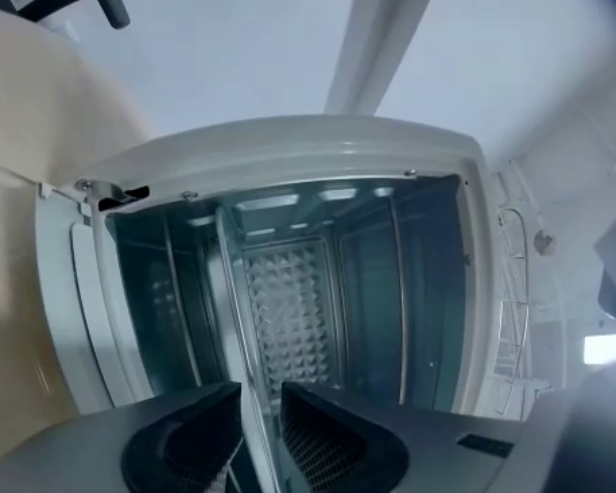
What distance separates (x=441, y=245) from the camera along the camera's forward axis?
0.15 m

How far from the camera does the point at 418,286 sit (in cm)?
17.9

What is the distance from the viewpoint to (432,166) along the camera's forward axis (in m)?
0.12

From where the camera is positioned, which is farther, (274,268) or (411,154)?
(274,268)

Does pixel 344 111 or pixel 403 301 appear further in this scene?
pixel 344 111

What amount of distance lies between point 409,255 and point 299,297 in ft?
0.51

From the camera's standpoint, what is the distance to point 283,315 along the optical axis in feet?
0.89

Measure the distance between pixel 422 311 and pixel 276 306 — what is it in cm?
17.8

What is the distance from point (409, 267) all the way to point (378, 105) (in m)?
0.94

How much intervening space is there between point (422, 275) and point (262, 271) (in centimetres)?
18.7

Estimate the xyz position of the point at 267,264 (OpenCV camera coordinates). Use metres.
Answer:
(-0.053, 0.024, 0.266)

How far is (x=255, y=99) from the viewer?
31.94 inches

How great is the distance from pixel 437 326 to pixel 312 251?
0.602 feet

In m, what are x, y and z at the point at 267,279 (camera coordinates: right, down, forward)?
(-0.054, 0.044, 0.266)

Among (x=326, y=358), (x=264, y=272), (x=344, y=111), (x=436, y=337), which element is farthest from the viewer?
(x=344, y=111)

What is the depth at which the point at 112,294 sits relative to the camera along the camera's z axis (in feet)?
0.23

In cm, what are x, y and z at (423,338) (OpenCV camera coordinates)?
(11.2, 8.1, 17.1)

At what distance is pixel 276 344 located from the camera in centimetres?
27.0

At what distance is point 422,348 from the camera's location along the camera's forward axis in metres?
0.17

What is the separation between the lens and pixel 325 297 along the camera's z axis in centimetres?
31.2

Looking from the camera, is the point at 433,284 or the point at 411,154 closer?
the point at 411,154

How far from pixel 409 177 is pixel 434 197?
0.04m

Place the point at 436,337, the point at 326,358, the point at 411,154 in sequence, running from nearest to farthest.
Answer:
the point at 411,154 < the point at 436,337 < the point at 326,358
